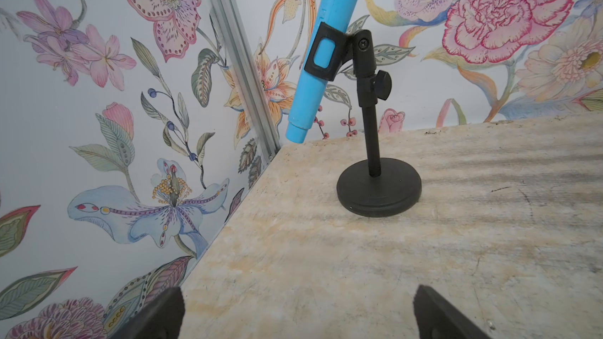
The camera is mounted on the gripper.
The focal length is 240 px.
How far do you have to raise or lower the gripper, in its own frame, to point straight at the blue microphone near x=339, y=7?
Up 11.2 cm
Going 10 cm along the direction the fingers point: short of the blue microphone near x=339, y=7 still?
Yes
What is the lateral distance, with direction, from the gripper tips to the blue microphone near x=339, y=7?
Right 3.9 cm
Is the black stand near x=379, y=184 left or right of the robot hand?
Right
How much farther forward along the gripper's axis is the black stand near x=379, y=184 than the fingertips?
About 21.2 cm
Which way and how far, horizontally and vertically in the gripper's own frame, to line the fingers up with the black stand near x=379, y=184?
Right 10.7 cm; down 7.6 cm
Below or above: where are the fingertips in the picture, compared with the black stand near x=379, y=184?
Below
